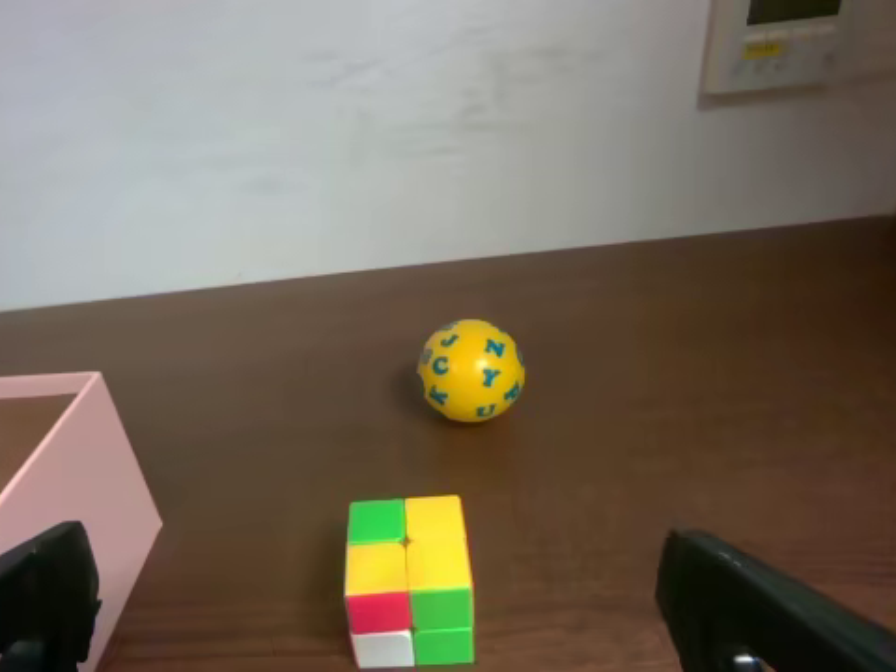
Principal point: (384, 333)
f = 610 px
Prompt: Locate the ball relative to the gripper fingertips. Express the answer as x, y, z in cm on the camera axes x right, y down, z forward.
Response: (5.1, -1.9, 26.1)

